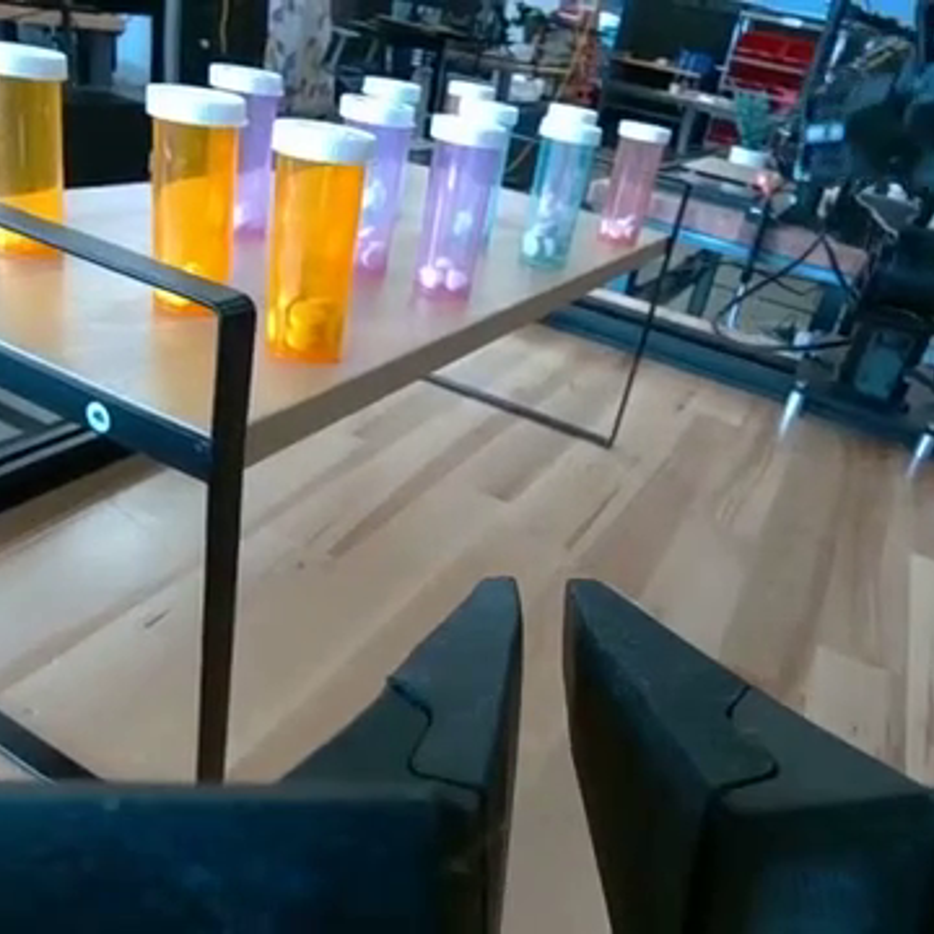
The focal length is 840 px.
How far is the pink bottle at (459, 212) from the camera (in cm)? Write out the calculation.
Physical span ≈ 6.1 cm
Endpoints: (452, 294), (469, 121)
Span in pixels = √((469 − 452)² + (294 − 121)²) = 174 px
Distance = focal length × physical span / span in pixels = 840 × 6.1 / 174 = 29.4 cm
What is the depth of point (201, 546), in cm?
39.8
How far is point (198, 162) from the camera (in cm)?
23.0
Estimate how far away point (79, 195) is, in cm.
34.8
